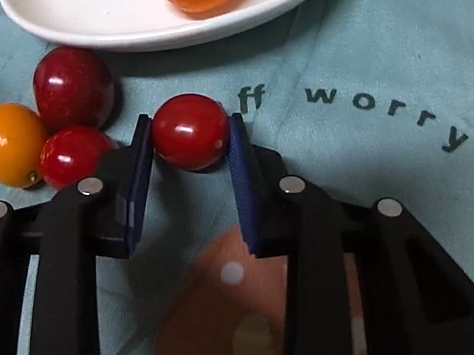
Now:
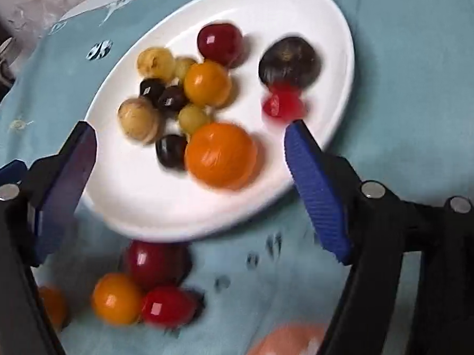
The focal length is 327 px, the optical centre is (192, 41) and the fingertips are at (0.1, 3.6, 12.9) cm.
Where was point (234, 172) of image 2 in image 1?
out of view
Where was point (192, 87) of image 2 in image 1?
out of view
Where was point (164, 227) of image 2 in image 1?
[98, 33]
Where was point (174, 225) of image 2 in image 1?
[114, 33]
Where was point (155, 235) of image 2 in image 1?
[83, 40]
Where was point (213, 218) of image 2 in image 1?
[176, 29]
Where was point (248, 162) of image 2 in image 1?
out of view
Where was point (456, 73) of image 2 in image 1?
out of view
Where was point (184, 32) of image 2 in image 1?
out of view
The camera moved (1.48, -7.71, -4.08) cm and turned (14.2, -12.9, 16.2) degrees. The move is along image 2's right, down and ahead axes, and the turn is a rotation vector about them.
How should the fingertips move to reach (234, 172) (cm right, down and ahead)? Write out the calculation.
Same point in image 1: out of view, so can't triangulate
Depth ≈ 18.0 cm
Right of the camera ≈ 2.4 cm
Down from the camera ≈ 7.7 cm
Offset = (right, down, depth) − fingertips = (2.4, 7.7, 18.0) − (0.1, 3.6, 12.9) = (2.3, 4.1, 5.1) cm
Between the fingers? no
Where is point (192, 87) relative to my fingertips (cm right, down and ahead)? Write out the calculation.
Same point in image 1: out of view, so can't triangulate
Depth ≈ 25.6 cm
Right of the camera = (x − centre x) × depth / focal length = (192 − 192) × 25.6 / 327 = 0.0 cm
Down from the camera = (y − centre y) × depth / focal length = (87 − 41) × 25.6 / 327 = 3.6 cm
Offset = (right, down, depth) − fingertips = (0.0, 3.6, 25.6) − (0.1, 3.6, 12.9) = (-0.1, 0.0, 12.7) cm
Between the fingers? no
